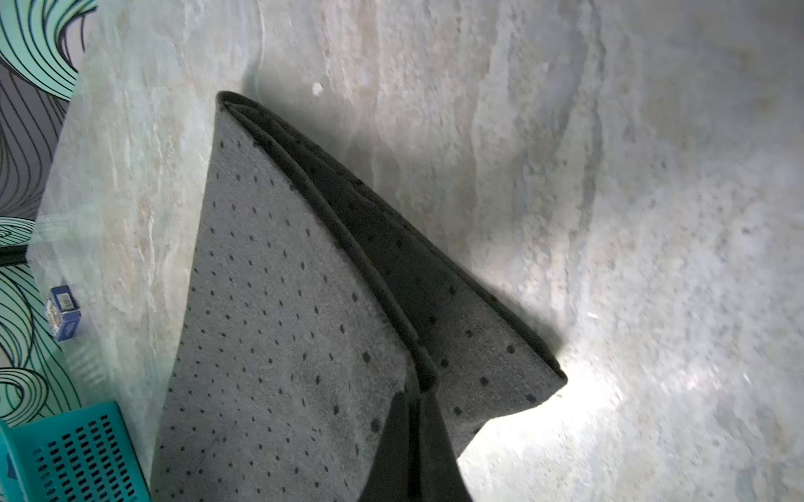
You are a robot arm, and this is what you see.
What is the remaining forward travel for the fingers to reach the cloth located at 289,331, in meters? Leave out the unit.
0.092
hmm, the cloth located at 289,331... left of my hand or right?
left
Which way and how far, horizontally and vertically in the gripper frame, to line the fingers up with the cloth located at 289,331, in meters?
left 0.085, then down 0.051
